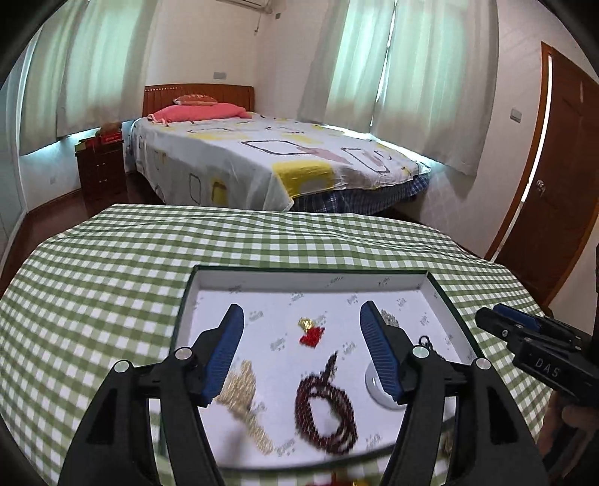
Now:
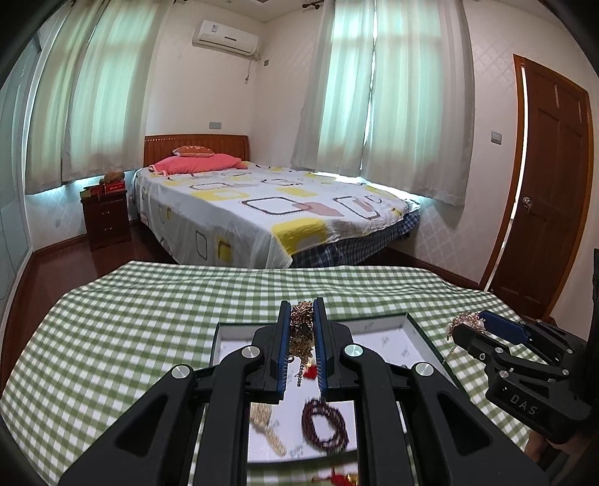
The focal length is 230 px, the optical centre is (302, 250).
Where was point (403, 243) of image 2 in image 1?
[409, 206]
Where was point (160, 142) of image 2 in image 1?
[161, 92]
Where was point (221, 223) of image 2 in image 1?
[216, 162]
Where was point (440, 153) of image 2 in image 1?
[456, 119]
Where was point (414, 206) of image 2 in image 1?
[424, 169]
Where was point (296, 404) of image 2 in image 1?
[289, 383]
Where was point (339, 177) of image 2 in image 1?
[347, 131]
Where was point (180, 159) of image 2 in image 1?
[181, 107]
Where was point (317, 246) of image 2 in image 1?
[322, 192]
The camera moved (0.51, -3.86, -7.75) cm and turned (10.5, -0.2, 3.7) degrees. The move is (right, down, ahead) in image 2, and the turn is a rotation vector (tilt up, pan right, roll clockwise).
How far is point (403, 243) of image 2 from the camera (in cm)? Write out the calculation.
In image 1: (409, 206)
Lens distortion: too large to triangulate
Depth: about 181.3 cm
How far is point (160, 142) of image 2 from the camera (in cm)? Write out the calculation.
In image 1: (161, 92)
Lens distortion: too large to triangulate
Depth: about 186.4 cm
